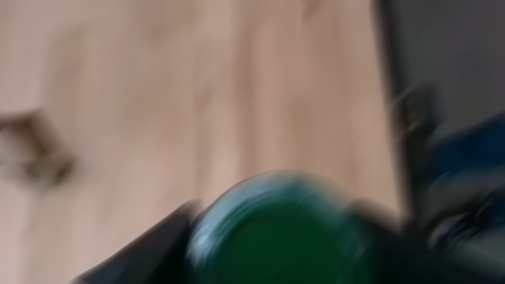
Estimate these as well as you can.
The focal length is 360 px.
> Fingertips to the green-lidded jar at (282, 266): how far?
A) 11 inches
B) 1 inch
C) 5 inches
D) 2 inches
B
